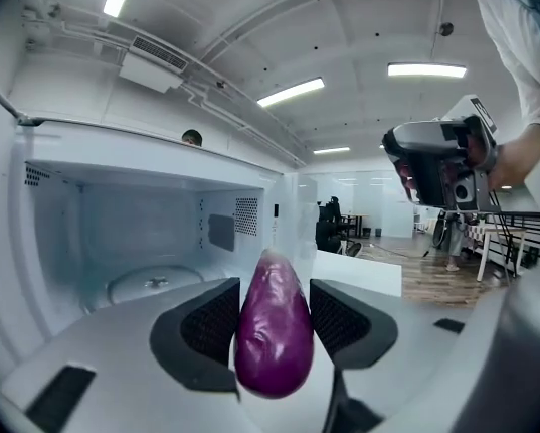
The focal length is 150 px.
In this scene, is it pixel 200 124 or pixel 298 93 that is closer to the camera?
pixel 298 93

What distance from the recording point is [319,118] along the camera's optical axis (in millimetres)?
3832

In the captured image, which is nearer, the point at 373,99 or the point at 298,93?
the point at 298,93

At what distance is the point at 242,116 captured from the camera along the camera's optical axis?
3.21 m

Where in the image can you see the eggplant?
(274,341)

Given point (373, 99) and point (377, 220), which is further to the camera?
point (377, 220)

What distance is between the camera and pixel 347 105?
303.9 centimetres

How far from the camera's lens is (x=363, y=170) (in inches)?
178.44

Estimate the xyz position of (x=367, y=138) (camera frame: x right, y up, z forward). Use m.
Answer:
(3.389, 2.691, 4.322)

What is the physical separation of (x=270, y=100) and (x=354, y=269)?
2812 millimetres

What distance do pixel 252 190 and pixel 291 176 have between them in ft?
0.24

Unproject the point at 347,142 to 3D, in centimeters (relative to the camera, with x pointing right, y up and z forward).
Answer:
(274.8, 261.7, 466.5)

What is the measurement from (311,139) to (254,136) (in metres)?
2.52

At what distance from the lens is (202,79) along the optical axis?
1.96 m

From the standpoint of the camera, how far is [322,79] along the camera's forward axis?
1.62m

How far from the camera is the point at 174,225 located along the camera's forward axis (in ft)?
1.21

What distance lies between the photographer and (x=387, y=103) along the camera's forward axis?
2573 mm

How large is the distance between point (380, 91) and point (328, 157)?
9.649 feet
